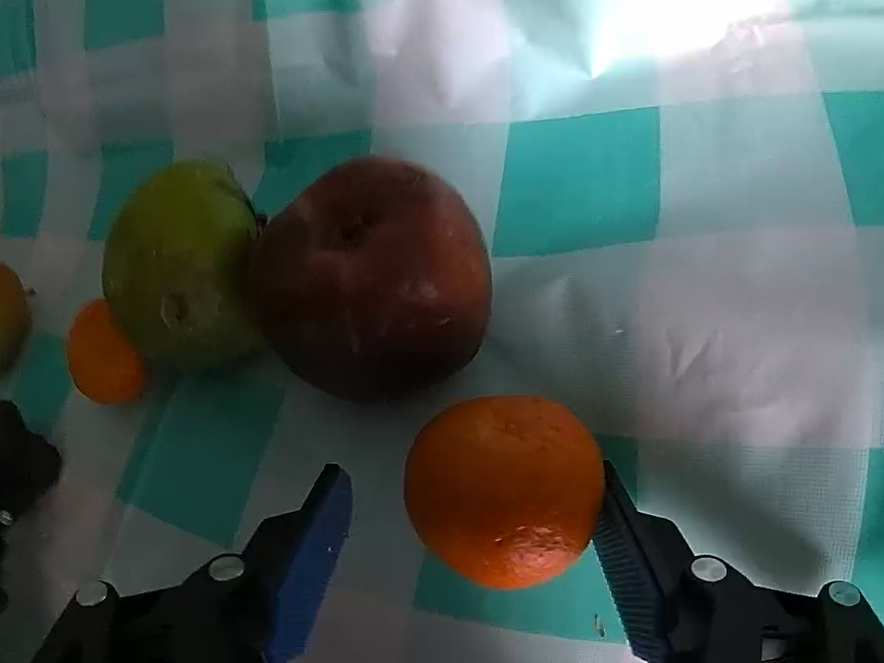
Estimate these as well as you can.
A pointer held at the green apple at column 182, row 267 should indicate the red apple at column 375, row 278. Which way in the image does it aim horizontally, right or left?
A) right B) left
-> A
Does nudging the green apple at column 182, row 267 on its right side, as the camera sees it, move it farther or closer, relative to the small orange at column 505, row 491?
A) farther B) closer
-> A
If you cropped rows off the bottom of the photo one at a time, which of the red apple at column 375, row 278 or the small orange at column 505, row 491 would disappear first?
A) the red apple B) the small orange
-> B
